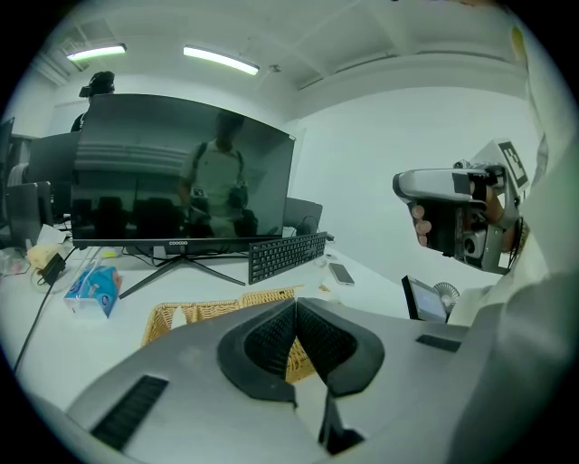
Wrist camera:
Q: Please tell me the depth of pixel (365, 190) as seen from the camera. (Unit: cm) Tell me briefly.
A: The z-distance from the camera to pixel (365, 190) is 131.3 cm.
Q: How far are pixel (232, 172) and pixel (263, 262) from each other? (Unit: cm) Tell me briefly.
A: Straight-line distance, pixel (232, 172) to pixel (263, 262): 26.5 cm.
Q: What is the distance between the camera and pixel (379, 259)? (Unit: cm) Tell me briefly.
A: From the lens, pixel (379, 259) is about 118.6 cm away.
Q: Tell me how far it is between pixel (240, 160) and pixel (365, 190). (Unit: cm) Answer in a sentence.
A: Pixel (365, 190) lies at a distance from pixel (240, 160) of about 136.6 cm.
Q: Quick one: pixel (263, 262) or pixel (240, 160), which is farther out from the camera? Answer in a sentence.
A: Seen from the camera, of pixel (240, 160) and pixel (263, 262) the further one is pixel (263, 262).
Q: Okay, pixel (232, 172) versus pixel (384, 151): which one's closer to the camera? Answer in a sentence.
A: Out of pixel (232, 172) and pixel (384, 151), closest to the camera is pixel (232, 172).
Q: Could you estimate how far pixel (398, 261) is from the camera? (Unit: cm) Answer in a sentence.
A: As far as I can tell, pixel (398, 261) is 104.0 cm from the camera.
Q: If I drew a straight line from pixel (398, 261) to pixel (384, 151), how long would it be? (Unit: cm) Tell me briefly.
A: The distance of pixel (398, 261) from pixel (384, 151) is about 109.0 cm.
